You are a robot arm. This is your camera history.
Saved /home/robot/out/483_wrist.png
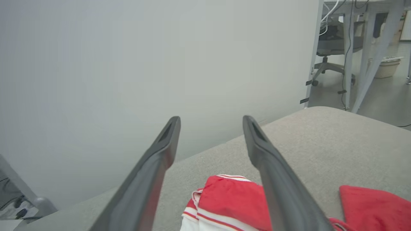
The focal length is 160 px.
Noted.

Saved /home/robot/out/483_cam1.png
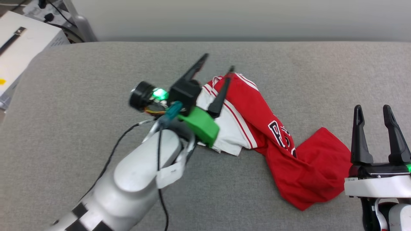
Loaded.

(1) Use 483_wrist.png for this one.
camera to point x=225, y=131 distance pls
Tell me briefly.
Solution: Looks like 63.0cm.
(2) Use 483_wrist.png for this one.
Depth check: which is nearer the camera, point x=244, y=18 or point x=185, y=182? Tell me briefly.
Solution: Point x=185, y=182, it seems.
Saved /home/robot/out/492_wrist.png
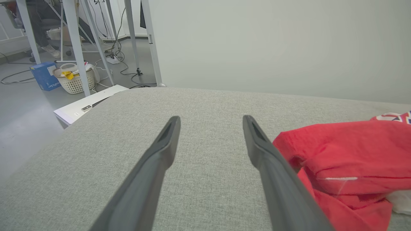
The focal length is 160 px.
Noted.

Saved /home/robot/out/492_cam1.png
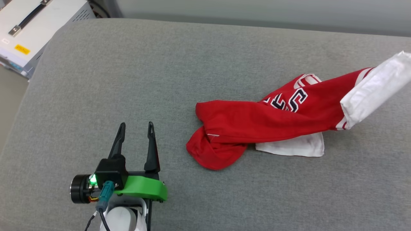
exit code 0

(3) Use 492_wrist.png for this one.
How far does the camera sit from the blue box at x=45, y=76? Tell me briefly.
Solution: Depth: 106.4cm.
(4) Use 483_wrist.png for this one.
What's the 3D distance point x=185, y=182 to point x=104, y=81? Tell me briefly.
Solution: Just about 33.4cm.
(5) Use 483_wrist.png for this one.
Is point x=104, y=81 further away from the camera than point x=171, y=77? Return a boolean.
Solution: false
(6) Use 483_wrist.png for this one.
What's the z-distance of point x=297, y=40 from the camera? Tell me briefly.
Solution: 62.3cm or so.
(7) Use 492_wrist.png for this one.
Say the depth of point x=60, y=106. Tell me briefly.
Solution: Approximately 95.7cm.
